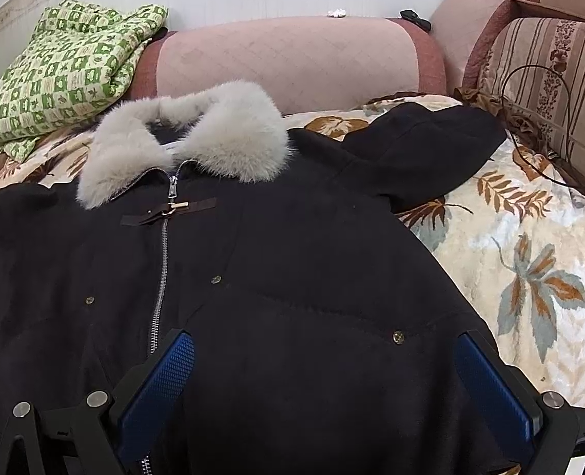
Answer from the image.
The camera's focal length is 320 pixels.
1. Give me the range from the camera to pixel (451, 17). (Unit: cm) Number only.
67
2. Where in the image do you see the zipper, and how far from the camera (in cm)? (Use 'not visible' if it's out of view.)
(161, 276), 29 cm
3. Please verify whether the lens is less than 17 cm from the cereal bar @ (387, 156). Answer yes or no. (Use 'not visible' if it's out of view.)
not visible
